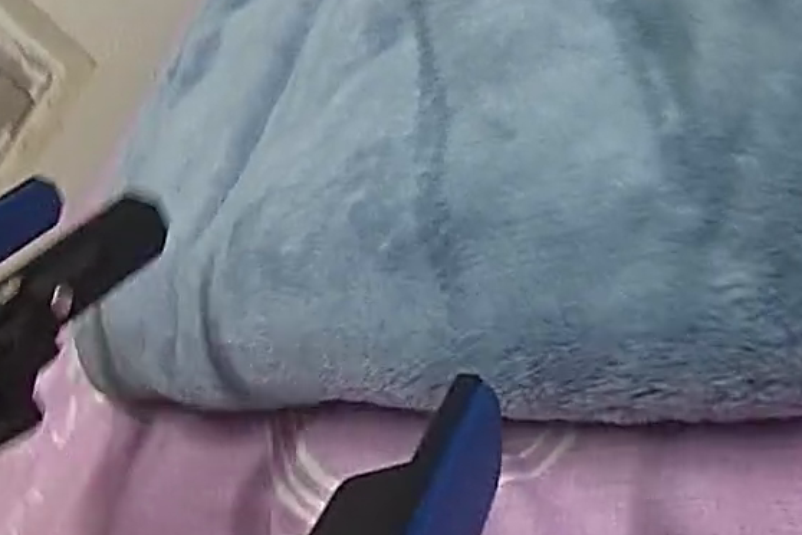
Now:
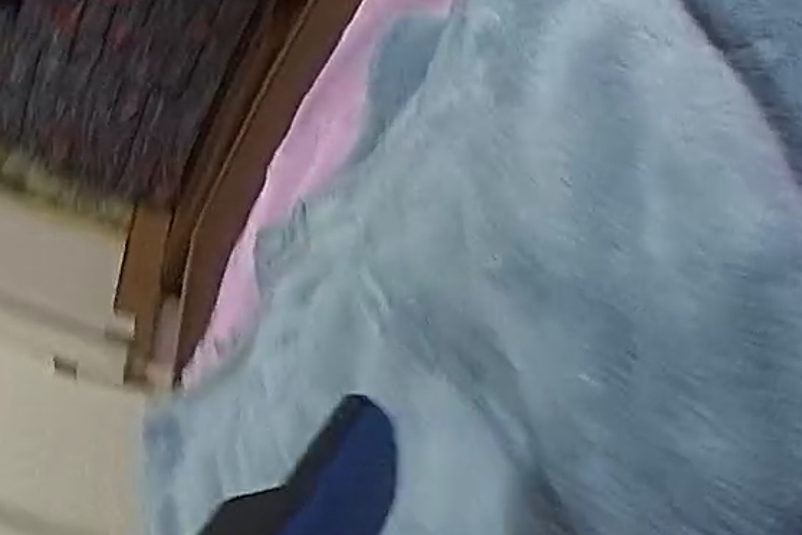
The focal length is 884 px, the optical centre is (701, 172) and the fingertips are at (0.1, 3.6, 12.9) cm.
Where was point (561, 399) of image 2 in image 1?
[739, 93]
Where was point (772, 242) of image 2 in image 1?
out of view
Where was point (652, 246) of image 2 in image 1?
out of view
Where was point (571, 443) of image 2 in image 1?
[730, 132]
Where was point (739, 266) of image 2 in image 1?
out of view
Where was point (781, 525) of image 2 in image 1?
out of view
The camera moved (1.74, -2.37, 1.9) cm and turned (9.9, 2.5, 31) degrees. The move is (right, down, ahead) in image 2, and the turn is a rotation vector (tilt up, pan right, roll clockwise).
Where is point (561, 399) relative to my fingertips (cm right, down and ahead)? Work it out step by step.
Match in image 1: (739, 93)
Lens distortion: small
With the camera's turn undone = (739, 93) rotated by (-9.9, -2.5, -31) degrees = (696, 241)
Parallax in y = 241 − 399 = -158 px
Pixels from centre = 241 − 172 = 69 px
Depth = (focal length × move down − pixels from centre × move ahead) / parallax = (884 × (-2.37) − 69 × 1.9) / (-158) = (-2095.08 − 131.1) / (-158) = -2226.18 / (-158) = 14.1 cm
Right of the camera = (x − centre x) × depth / focal length = (561 − 701) × 14.1 / 884 = -2.2 cm
Down from the camera = (y − centre y) × depth / focal length = (399 − 172) × 14.1 / 884 = 3.6 cm
From the fingertips = (right, down, depth) − fingertips = (-2.2, 3.6, 14.1) − (0.1, 3.6, 12.9) = (-2.3, 0.0, 1.2) cm
Between the fingers? maybe
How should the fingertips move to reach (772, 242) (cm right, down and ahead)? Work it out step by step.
Match in image 1: out of view, so can't triangulate
Depth by eye ≈ 11.7 cm
Right of the camera = (x − centre x) × depth / focal length = (772 − 701) × 11.7 / 884 = 0.9 cm
Down from the camera = (y − centre y) × depth / focal length = (242 − 172) × 11.7 / 884 = 0.9 cm
From the fingertips = (right, down, depth) − fingertips = (0.9, 0.9, 11.7) − (0.1, 3.6, 12.9) = (0.8, -2.7, -1.2) cm
Between the fingers? no
